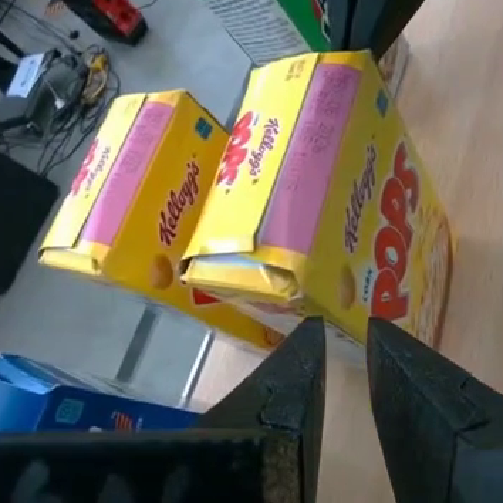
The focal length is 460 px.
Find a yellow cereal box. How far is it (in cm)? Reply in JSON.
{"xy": [127, 216], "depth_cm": 14.9}
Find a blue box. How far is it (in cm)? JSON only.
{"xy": [30, 398], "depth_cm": 13.3}
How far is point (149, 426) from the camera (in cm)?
16.0
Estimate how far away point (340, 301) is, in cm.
11.8
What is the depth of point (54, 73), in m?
2.789
